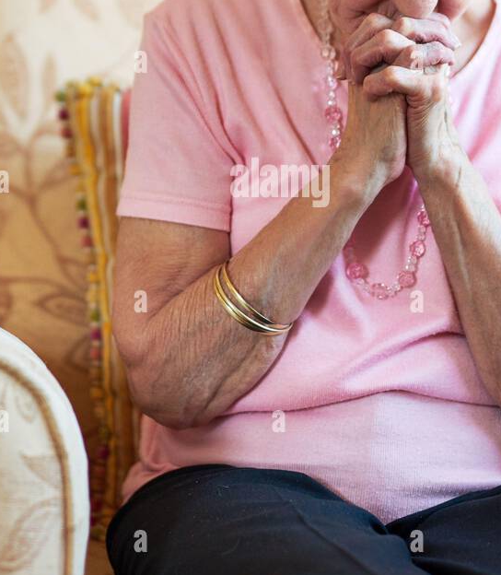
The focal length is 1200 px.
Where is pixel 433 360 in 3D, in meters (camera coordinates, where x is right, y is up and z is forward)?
(0.18, -0.07, 1.17)

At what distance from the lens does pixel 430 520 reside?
1116mm

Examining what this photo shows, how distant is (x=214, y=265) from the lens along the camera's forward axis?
1.21 meters

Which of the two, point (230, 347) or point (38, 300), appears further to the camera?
point (38, 300)

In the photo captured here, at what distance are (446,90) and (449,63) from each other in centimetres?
3

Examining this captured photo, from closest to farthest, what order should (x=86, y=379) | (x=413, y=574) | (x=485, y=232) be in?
(x=413, y=574)
(x=485, y=232)
(x=86, y=379)

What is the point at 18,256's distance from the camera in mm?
1504

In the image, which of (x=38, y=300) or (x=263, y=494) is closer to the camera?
(x=263, y=494)

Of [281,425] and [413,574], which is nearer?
[413,574]

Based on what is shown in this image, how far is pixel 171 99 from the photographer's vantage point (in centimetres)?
124

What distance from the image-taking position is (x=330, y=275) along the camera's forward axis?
1.20m

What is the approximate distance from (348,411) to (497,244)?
21cm

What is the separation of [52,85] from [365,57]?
1.83 ft

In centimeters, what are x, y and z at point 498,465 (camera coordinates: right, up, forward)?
(24, -17, 117)

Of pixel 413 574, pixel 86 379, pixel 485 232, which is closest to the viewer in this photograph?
pixel 413 574

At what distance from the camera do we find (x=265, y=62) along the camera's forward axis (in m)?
1.26

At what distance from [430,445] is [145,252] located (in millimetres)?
335

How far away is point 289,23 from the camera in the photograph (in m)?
1.27

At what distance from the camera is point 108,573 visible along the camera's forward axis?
1251 millimetres

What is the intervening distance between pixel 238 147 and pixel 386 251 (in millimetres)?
187

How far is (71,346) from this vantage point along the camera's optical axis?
1479 mm

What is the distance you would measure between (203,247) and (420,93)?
27 cm

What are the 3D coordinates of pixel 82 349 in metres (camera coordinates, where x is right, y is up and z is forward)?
(-0.21, -0.08, 1.48)
